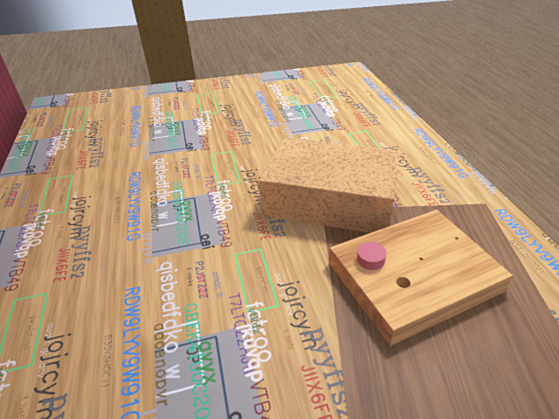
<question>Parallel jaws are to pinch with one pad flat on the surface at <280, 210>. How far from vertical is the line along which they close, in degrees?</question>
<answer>90</answer>
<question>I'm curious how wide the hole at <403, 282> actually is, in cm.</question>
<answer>1.5</answer>
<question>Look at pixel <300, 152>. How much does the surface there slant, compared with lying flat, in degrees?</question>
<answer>0</answer>
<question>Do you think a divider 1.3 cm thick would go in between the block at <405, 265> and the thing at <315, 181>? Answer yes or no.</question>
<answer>no</answer>
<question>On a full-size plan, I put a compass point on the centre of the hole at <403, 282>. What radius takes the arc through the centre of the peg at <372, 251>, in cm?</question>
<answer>4.3</answer>
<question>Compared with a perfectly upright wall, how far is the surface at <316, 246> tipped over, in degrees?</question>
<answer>90</answer>
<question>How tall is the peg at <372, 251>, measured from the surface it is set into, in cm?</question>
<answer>1.2</answer>
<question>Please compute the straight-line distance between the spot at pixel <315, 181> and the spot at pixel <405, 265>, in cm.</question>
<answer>14.7</answer>
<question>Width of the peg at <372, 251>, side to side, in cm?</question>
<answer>3.0</answer>
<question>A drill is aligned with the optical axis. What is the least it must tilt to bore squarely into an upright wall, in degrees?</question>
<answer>39</answer>
